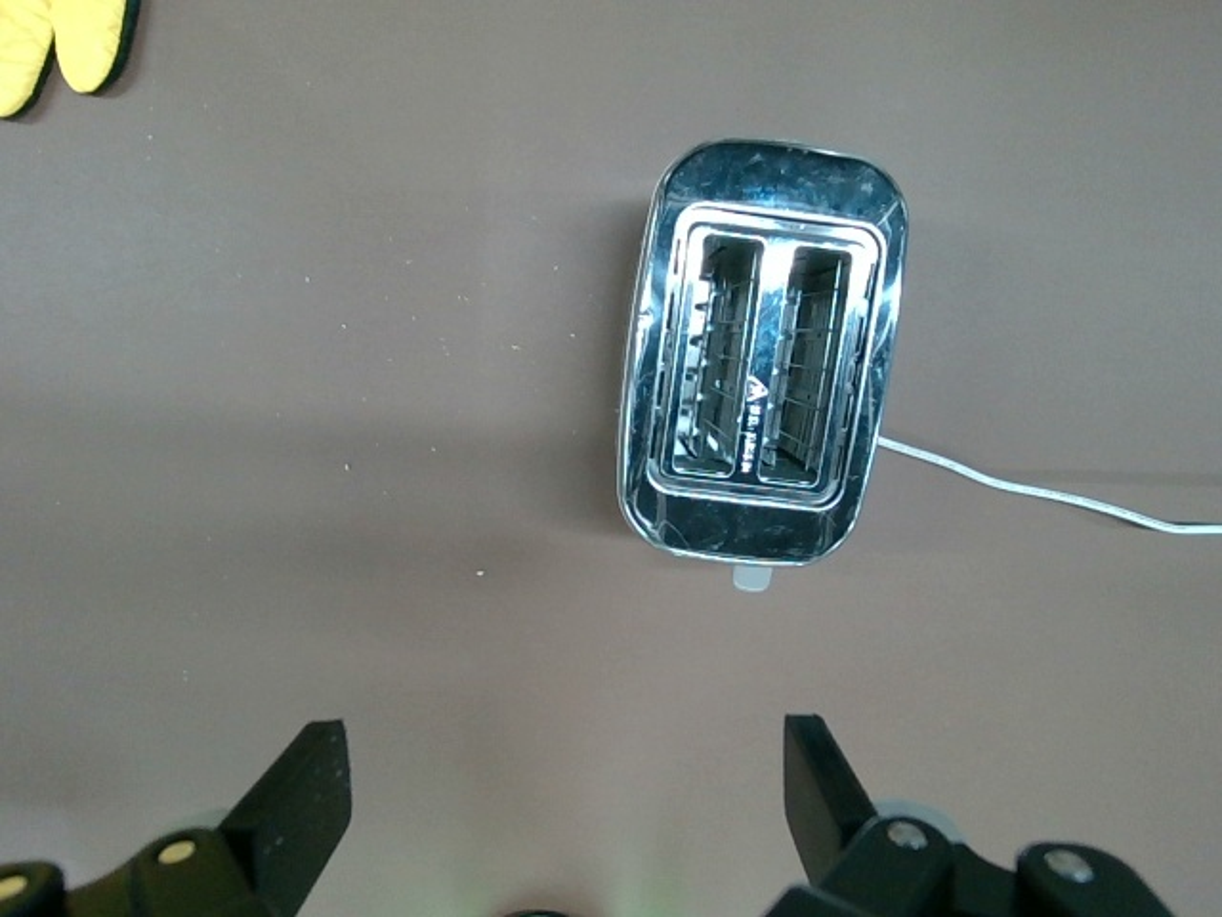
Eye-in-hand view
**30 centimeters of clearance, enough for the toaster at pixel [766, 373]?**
yes

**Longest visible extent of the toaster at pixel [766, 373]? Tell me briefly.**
It measures roughly 24.4 centimeters.

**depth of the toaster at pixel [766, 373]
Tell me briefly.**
43.0 centimeters from the camera.

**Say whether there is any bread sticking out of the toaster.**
No, there isn't.

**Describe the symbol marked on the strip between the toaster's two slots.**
A white warning triangle

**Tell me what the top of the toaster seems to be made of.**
It seems to be made of shiny, polished metal.

